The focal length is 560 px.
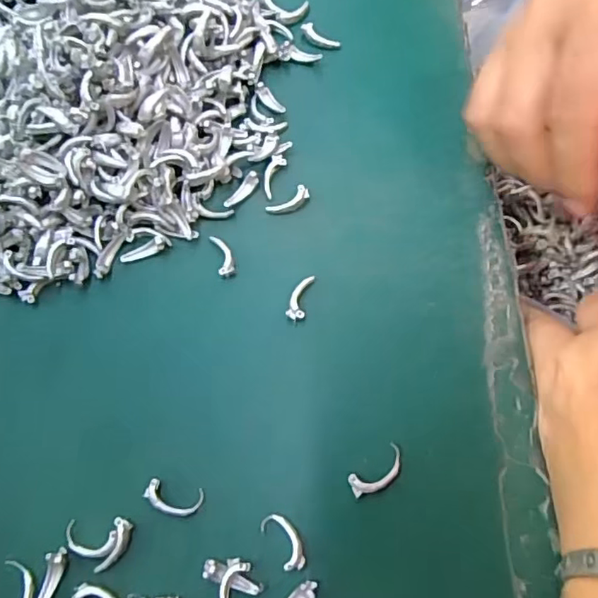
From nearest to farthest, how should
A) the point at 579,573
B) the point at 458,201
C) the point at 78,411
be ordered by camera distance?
1. the point at 579,573
2. the point at 78,411
3. the point at 458,201

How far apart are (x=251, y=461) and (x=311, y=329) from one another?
2.23 inches

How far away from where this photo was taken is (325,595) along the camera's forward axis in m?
0.197

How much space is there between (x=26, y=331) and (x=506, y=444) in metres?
0.196

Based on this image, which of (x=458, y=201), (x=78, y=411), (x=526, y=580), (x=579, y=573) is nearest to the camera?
(x=579, y=573)

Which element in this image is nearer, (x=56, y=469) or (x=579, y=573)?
(x=579, y=573)

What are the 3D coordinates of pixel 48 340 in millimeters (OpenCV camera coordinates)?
(-103, 17, 232)

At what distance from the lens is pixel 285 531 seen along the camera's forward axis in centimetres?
20.2

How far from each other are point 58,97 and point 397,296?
0.537 ft

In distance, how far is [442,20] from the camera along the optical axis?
280 millimetres

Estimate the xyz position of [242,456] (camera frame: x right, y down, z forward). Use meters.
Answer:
(-0.022, 0.060, 0.214)

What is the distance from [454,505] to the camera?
8.03 inches

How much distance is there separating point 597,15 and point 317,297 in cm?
13.9

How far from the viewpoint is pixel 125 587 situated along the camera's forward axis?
0.200 m

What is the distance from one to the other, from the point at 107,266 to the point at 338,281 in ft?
0.324

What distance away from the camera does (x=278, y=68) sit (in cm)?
27.3

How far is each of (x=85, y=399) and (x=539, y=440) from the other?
0.575 ft

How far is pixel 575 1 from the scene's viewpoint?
190 mm

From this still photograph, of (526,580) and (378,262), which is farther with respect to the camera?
(378,262)

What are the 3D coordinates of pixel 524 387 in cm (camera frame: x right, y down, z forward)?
(8.7, 3.4, 21.8)

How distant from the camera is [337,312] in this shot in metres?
0.231

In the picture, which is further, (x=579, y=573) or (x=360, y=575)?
(x=360, y=575)

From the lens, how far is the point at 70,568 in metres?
0.203
